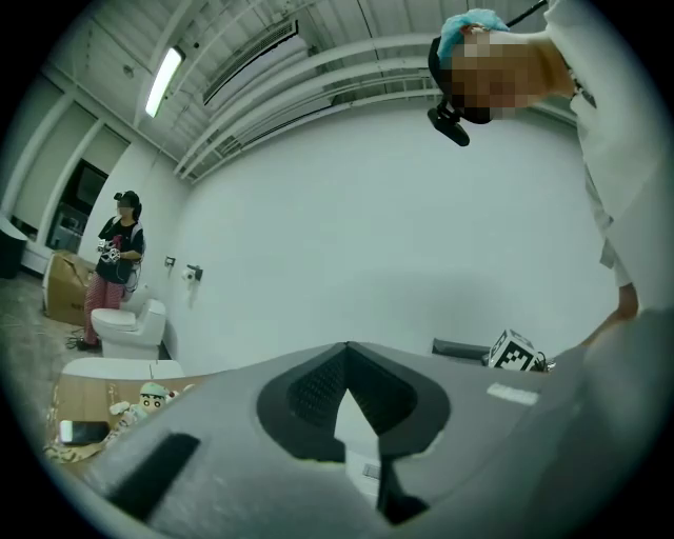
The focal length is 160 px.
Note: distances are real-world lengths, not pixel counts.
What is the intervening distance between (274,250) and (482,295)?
927 millimetres

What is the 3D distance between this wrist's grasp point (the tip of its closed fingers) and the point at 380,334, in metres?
0.451

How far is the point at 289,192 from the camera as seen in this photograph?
91.6 cm

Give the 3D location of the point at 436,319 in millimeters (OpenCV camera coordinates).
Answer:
(302, 171, 456)

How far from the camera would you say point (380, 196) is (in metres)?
0.669

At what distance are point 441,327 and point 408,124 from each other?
114.5 centimetres

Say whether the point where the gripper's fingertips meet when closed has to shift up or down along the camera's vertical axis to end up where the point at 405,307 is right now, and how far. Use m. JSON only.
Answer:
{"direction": "down", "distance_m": 0.086}

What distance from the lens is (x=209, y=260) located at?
3.582 ft

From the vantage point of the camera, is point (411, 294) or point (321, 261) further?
point (321, 261)

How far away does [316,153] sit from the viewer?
0.958m

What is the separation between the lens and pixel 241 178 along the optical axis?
51.32 inches

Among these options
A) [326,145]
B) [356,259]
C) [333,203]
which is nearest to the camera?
[356,259]

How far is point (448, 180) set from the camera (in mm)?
571

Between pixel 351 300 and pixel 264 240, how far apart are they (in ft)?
2.044

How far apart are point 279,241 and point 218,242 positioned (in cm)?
73.5

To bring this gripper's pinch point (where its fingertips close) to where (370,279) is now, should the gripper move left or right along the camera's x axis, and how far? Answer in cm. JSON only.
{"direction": "right", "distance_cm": 9.3}

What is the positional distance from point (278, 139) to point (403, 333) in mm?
1923

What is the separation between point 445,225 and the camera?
525mm

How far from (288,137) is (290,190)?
0.841 metres

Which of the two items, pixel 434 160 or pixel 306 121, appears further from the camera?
pixel 306 121

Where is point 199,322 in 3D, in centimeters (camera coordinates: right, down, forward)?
(-108.7, 42.9, 93.4)

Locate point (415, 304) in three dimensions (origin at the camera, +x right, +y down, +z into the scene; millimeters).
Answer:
(241, 128, 494)

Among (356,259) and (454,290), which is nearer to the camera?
(454,290)

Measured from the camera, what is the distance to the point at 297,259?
0.728 m

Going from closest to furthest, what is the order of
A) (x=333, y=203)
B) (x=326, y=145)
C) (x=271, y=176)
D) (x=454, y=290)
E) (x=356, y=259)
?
(x=454, y=290) → (x=356, y=259) → (x=333, y=203) → (x=326, y=145) → (x=271, y=176)

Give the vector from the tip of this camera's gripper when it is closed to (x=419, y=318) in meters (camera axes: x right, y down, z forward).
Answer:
(0.243, 0.117, 0.367)

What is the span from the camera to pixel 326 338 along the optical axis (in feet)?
1.869
